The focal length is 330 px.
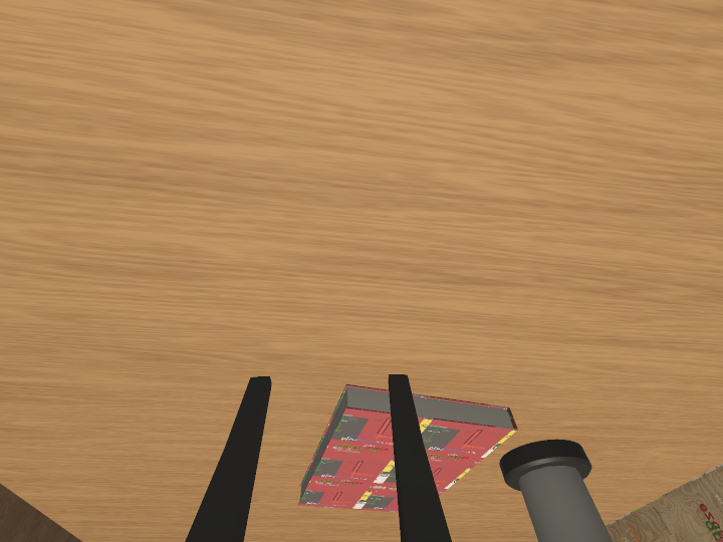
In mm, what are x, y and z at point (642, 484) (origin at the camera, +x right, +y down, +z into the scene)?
(364, 276, 434)

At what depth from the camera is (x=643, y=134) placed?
0.155 meters

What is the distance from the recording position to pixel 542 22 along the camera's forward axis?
12.7cm

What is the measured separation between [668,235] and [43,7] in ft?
1.006

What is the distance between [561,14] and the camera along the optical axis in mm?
126

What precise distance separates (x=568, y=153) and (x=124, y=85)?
0.650ft

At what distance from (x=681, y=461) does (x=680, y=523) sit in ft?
0.882

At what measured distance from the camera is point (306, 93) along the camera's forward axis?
0.141m

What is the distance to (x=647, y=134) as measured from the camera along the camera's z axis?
15.5 cm

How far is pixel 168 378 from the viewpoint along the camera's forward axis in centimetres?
26.5

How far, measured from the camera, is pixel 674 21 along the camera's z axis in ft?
0.421

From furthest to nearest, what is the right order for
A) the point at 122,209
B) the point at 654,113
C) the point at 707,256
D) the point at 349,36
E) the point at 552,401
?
the point at 552,401 > the point at 707,256 > the point at 122,209 > the point at 654,113 > the point at 349,36

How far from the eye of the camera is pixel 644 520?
0.593 m

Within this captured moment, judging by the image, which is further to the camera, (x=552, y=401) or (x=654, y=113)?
(x=552, y=401)

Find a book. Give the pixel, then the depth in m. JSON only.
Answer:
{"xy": [370, 448], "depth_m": 0.303}

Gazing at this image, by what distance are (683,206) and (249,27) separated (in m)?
0.228

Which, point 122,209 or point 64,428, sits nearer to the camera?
point 122,209

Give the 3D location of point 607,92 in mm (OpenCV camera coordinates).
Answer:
(105, -76, 143)
